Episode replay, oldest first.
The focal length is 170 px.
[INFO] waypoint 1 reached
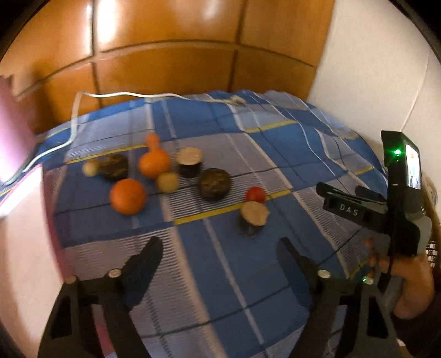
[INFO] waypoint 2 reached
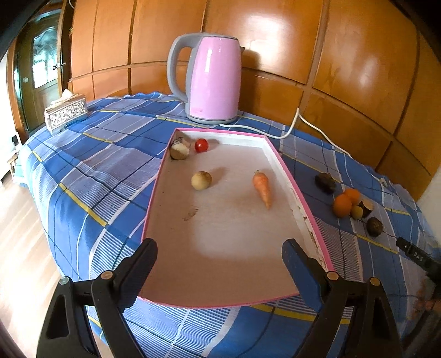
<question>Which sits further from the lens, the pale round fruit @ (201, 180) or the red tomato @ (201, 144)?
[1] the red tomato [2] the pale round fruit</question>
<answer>1</answer>
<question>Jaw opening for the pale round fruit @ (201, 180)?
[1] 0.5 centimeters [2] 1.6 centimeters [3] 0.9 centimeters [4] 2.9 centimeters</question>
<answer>4</answer>
